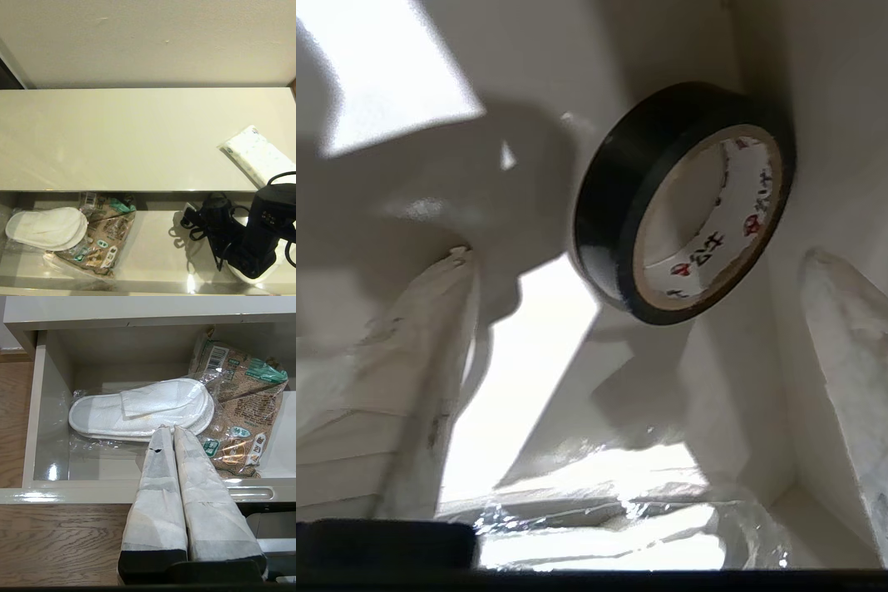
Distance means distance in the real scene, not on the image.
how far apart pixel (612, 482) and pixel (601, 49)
Approx. 153 mm
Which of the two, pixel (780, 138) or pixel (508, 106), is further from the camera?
Pixel (780, 138)
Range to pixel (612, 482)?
Approx. 206 mm
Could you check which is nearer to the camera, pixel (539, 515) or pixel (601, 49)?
Pixel (601, 49)
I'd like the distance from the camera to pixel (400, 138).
Approx. 108 mm
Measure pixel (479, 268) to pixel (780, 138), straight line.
Approx. 87 mm
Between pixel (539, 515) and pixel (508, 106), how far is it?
Approx. 129 mm
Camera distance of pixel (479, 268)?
Approx. 132 mm
